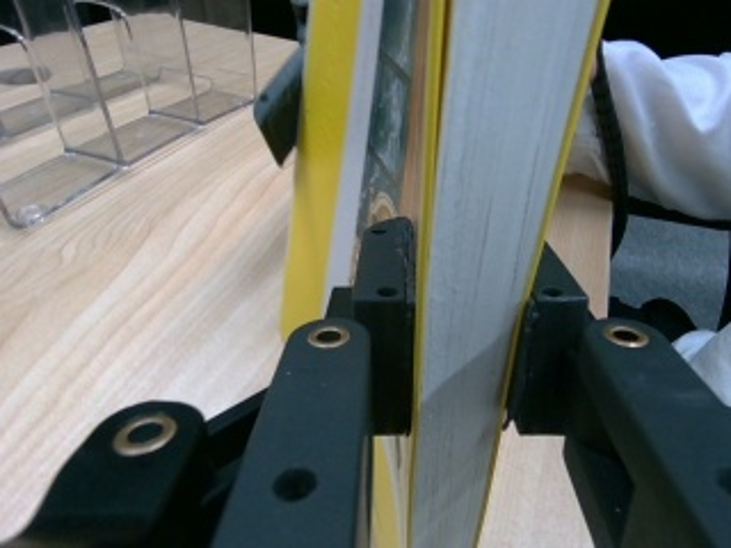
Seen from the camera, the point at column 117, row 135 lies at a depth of 0.38 meters.
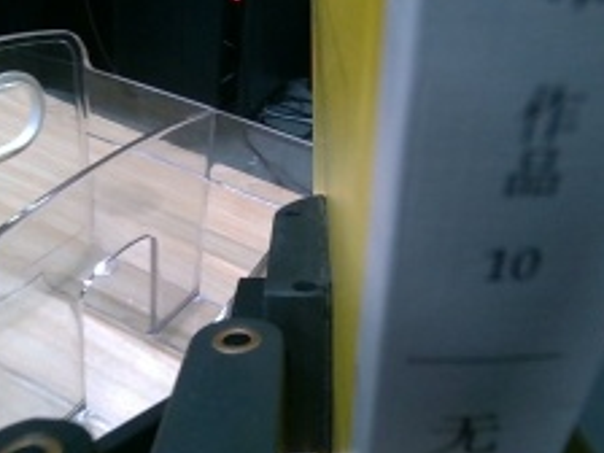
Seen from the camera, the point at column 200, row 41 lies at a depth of 1.55 meters.
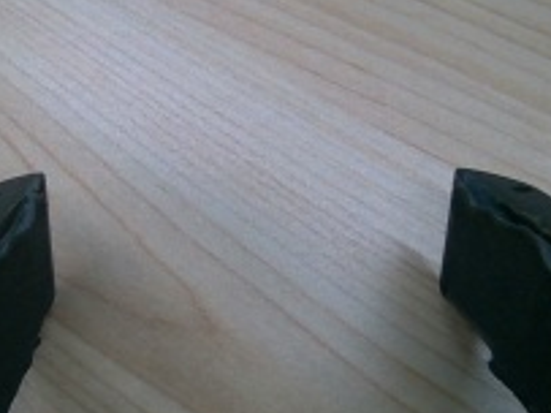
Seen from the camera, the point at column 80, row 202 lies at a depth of 0.11 meters.
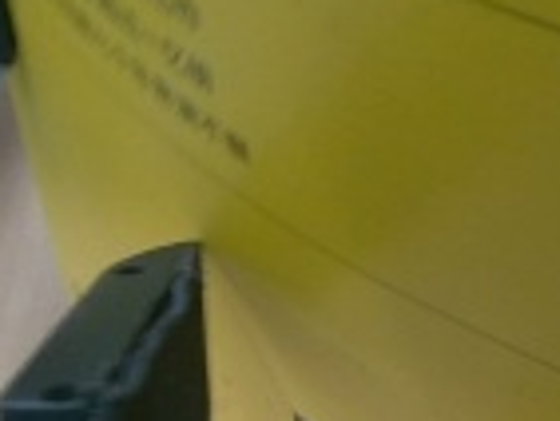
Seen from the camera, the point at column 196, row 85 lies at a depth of 0.10 meters.
